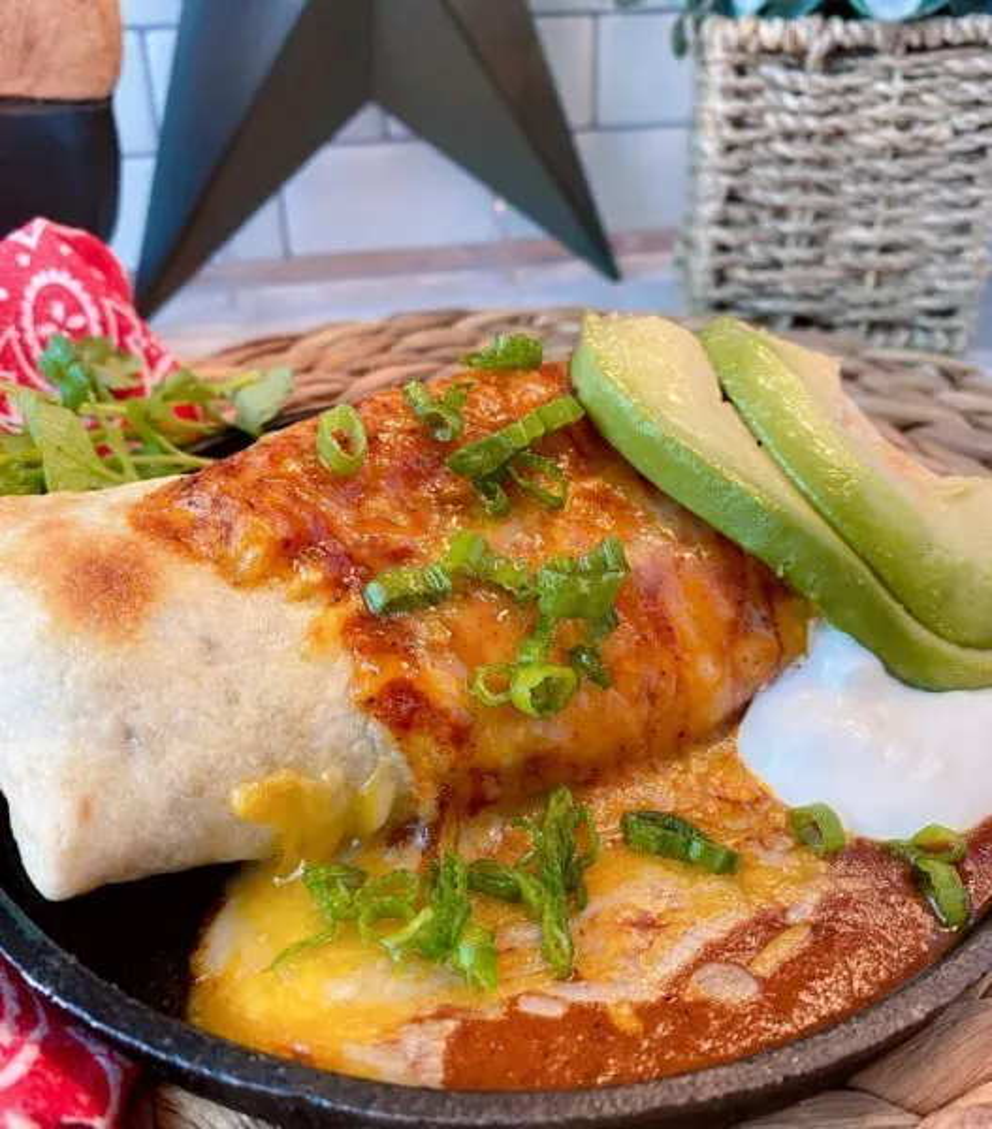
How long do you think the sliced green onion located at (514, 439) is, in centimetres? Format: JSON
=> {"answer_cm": 2.8}
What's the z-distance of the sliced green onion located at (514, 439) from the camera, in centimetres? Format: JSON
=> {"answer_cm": 37.4}
